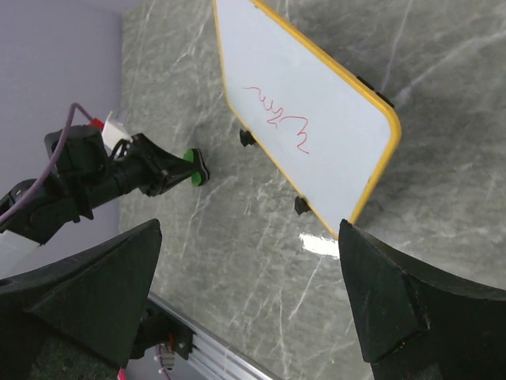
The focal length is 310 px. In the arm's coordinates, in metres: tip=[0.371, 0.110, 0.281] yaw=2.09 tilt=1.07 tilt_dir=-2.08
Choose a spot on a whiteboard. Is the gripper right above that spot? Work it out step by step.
Whiteboard: at (324, 127)
Going straight down, the gripper lands at: (422, 201)
Error right in the image: about -0.055 m
Error up in the image: about 0.074 m
Image right, in the arm's axes = (cos(yaw), sin(yaw)) = (cos(2.09), sin(2.09)) = (-0.496, 0.868)
Image up, in the arm's axes = (-sin(yaw), cos(yaw)) = (-0.868, -0.496)
Move = error right * image right + error up * image up = -0.055 * (-0.496, 0.868) + 0.074 * (-0.868, -0.496) = (-0.037, -0.084) m
Target = tip + move = (0.371, 0.110) + (-0.037, -0.084) = (0.334, 0.026) m
Length of the move = sqrt((-0.037)^2 + (-0.084)^2) = 0.092 m
Lined up (within 0.02 m)? 0.092 >= 0.02, so no
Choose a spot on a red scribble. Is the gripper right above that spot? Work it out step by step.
Red scribble: at (278, 112)
Going straight down, the gripper lands at: (422, 201)
Error right in the image: about -0.133 m
Error up in the image: about 0.104 m
Image right, in the arm's axes = (cos(yaw), sin(yaw)) = (cos(2.09), sin(2.09)) = (-0.496, 0.868)
Image up, in the arm's axes = (-sin(yaw), cos(yaw)) = (-0.868, -0.496)
Move = error right * image right + error up * image up = -0.133 * (-0.496, 0.868) + 0.104 * (-0.868, -0.496) = (-0.024, -0.167) m
Target = tip + move = (0.371, 0.110) + (-0.024, -0.167) = (0.347, -0.057) m
Length of the move = sqrt((-0.024)^2 + (-0.167)^2) = 0.169 m
Lined up (within 0.02 m)? 0.169 >= 0.02, so no
